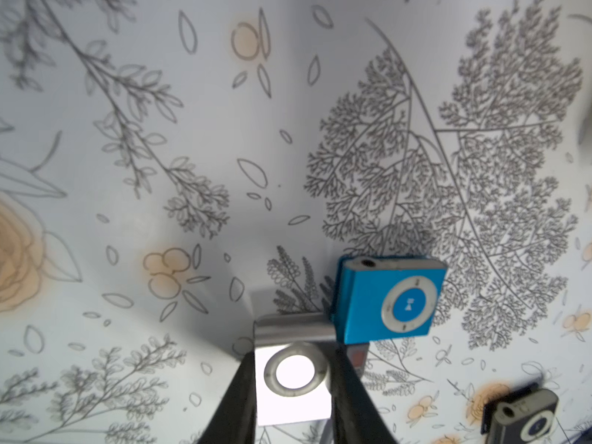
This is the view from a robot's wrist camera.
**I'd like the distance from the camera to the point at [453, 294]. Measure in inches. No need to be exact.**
4in

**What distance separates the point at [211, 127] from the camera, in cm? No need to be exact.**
7cm

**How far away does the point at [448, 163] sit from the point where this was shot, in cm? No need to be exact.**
9cm

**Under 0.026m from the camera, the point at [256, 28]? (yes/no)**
No

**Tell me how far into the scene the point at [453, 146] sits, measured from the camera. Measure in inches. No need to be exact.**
4in

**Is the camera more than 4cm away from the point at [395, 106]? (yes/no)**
Yes

